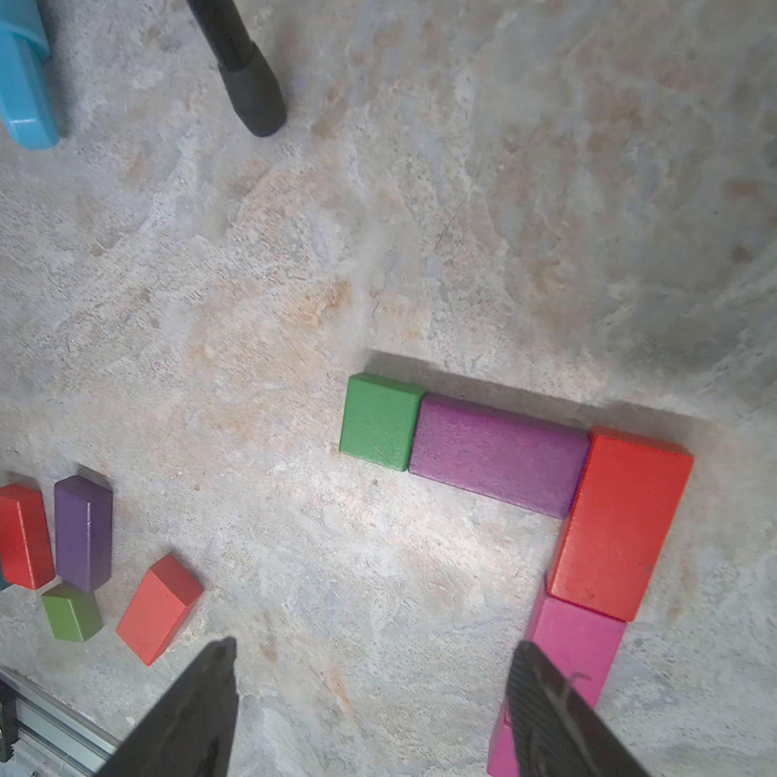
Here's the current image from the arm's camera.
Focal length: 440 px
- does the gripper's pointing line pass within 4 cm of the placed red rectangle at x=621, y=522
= No
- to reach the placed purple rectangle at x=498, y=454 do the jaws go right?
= Yes
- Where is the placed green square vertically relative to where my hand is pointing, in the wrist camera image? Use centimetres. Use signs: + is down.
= -0.6
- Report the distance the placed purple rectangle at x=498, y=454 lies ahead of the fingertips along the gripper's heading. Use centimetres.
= 7.5
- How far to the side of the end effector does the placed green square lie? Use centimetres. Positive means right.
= 0.3
